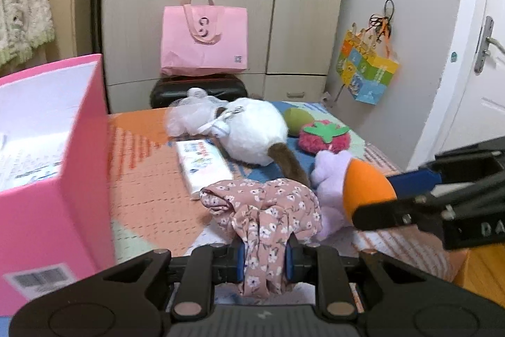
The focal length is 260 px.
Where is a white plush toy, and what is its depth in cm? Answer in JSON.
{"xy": [251, 129], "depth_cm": 25.8}
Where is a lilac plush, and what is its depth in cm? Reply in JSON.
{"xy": [330, 167], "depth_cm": 26.2}
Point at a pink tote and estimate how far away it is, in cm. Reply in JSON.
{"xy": [204, 39], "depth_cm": 82.6}
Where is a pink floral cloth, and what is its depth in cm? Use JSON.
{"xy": [264, 214], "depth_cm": 13.4}
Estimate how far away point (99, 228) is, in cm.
14.8
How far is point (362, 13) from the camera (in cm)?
92.0
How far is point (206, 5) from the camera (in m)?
0.84
